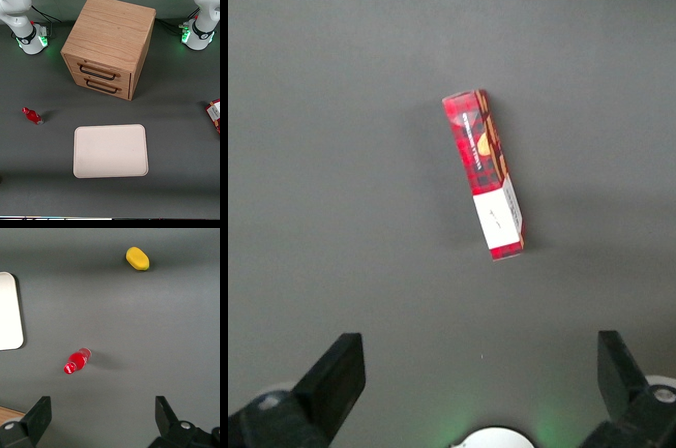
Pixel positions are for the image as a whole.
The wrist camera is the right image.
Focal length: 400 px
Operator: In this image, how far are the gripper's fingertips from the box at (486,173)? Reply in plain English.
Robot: Measured at the fingertips, my distance to the box at (486,173) is 34.0 cm.
